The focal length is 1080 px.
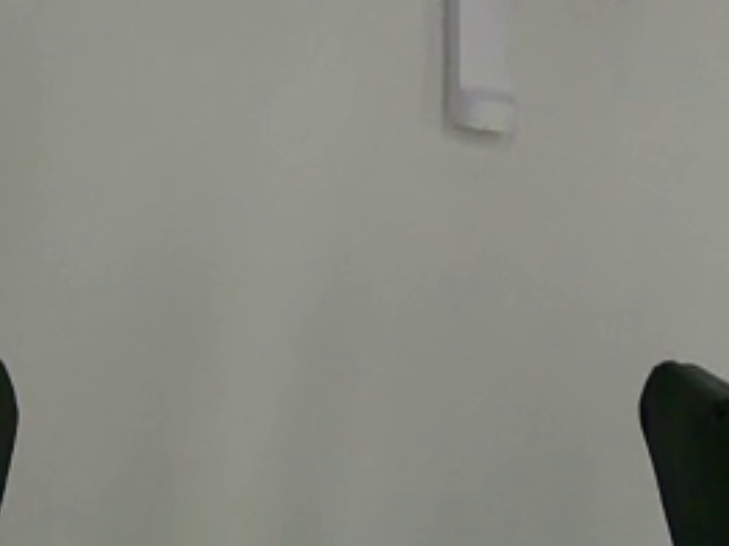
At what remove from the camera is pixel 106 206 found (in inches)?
20.31

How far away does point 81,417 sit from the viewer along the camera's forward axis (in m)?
0.48

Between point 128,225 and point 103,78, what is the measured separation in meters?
0.08

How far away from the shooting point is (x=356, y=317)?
20.04 inches

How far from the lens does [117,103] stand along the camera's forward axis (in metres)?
0.54

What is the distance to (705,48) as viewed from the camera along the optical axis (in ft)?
1.95

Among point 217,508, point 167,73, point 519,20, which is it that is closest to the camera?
point 217,508

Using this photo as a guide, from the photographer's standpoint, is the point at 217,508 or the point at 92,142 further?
the point at 92,142

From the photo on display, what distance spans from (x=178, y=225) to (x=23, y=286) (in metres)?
0.08

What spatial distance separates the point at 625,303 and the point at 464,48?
0.15m

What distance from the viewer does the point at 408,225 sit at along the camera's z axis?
20.89 inches

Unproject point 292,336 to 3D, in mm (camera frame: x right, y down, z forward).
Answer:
(-33, 29, 502)

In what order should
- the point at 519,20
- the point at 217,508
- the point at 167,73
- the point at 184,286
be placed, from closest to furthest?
the point at 217,508, the point at 184,286, the point at 167,73, the point at 519,20

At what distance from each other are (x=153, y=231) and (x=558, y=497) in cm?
22.4

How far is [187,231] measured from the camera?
0.52 m

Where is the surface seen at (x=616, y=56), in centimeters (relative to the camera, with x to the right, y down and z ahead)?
(13.6, -11.7, 58.3)

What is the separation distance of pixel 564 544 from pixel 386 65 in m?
0.26

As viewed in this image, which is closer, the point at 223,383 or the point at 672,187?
the point at 223,383

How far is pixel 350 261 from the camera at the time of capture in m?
0.52

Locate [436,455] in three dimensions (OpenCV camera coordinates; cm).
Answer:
(3.2, 8.2, 48.9)

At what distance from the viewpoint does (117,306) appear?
0.50 m

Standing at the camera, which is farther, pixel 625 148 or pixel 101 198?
pixel 625 148

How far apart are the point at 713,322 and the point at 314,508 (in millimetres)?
215
